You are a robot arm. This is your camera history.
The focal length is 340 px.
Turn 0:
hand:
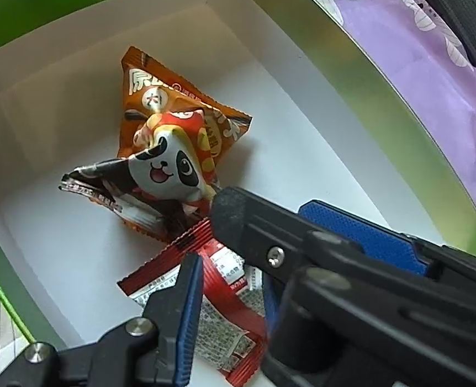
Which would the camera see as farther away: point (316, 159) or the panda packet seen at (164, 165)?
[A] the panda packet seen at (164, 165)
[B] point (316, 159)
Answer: [B] point (316, 159)
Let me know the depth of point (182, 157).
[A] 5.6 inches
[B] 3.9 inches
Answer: [A] 5.6 inches
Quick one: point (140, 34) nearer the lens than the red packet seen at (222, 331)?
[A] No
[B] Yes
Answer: [A] No
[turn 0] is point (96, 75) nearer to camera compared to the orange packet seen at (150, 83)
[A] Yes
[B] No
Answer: [B] No
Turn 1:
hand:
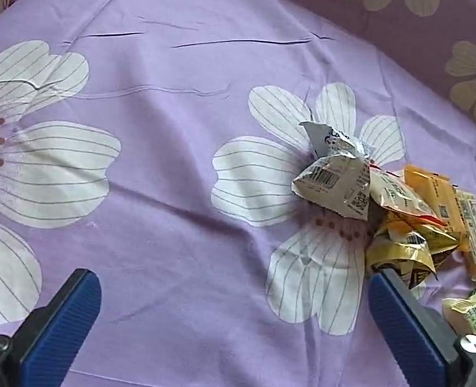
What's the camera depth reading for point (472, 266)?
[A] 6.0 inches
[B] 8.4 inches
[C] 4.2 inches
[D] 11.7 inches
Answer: [D] 11.7 inches
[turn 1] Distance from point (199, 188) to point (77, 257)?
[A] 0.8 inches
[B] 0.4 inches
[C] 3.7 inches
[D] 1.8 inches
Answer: [C] 3.7 inches
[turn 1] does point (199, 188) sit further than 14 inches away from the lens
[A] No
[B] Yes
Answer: [A] No
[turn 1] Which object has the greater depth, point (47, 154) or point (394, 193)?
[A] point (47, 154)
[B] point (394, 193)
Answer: [B] point (394, 193)
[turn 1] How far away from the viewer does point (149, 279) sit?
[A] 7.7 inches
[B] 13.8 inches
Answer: [A] 7.7 inches
